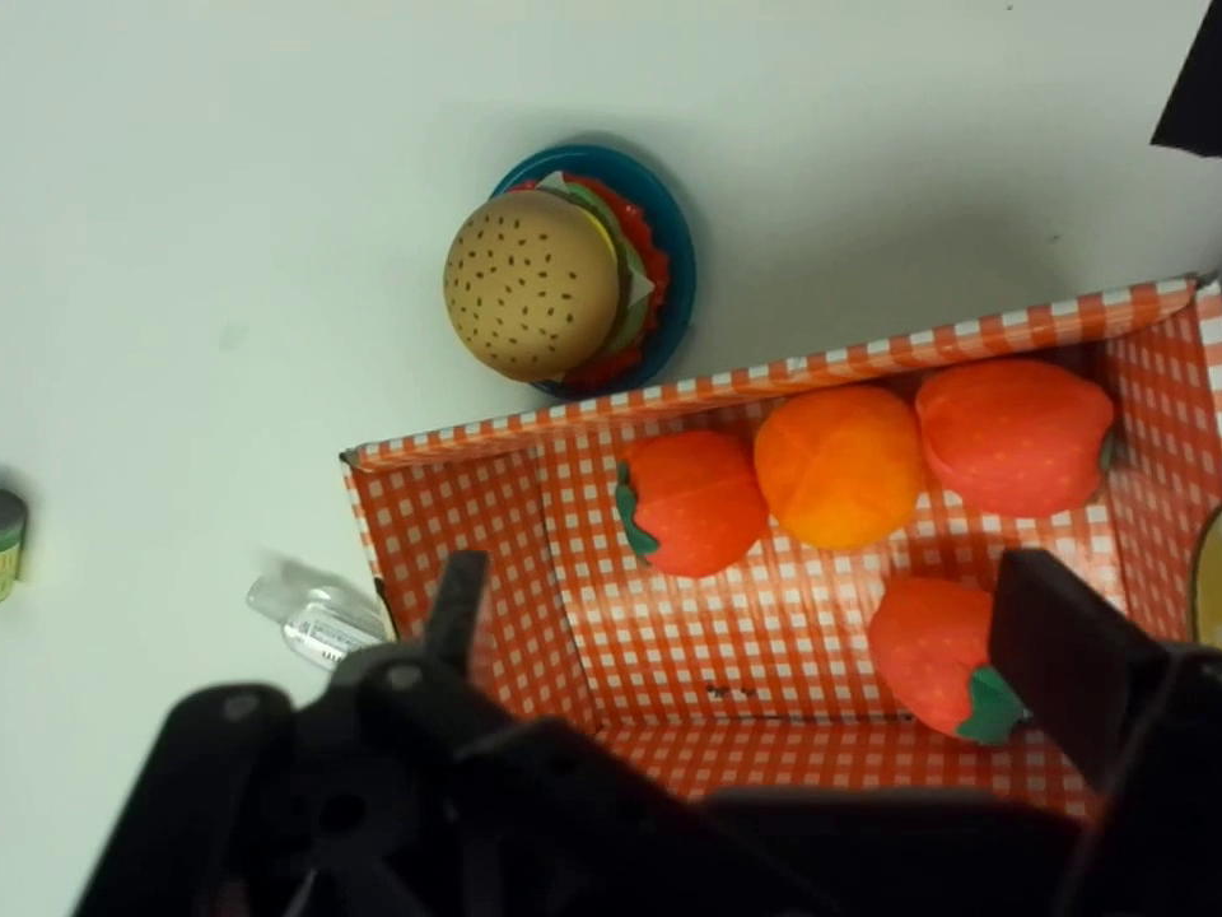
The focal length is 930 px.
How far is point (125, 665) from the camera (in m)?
0.582
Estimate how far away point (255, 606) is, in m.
0.480
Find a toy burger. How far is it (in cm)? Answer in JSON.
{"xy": [569, 275], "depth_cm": 31.4}
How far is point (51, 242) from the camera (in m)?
0.518
